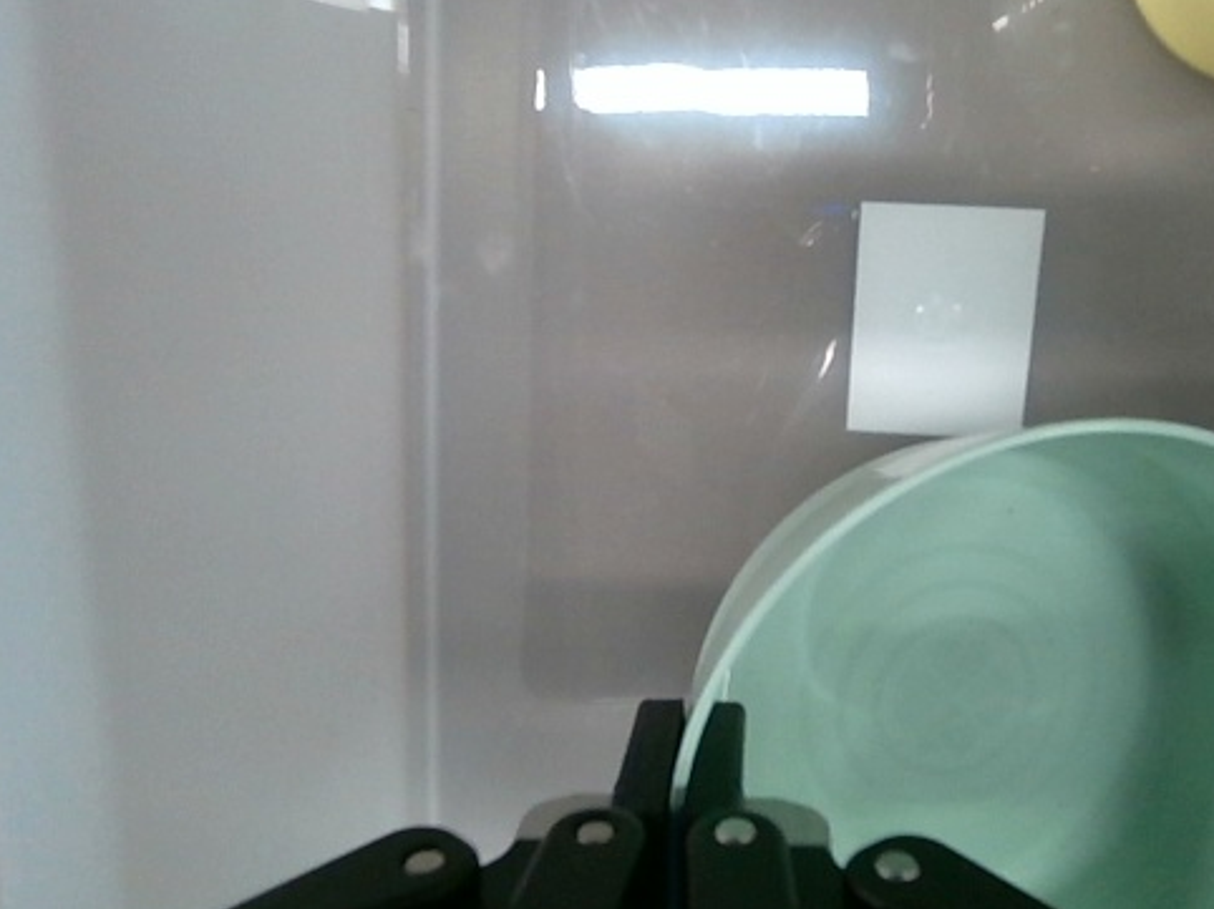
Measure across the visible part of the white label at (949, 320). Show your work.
Real size ~ 3.5 cm
Edge pixels: (851, 314), (1032, 326)
Size in pixels = sqrt((1032 - 851)**2 + (326 - 314)**2) = 181 px
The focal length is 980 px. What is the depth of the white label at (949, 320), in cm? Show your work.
Depth = focal length * real size / size in pixels = 980 * 3.5 / 181 = 19.0 cm
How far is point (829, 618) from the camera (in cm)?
18.5
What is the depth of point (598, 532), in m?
0.209
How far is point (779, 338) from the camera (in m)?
0.196
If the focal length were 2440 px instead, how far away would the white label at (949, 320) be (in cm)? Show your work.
Depth = focal length * real size / size in pixels = 2440 * 3.5 / 181 = 47.2 cm
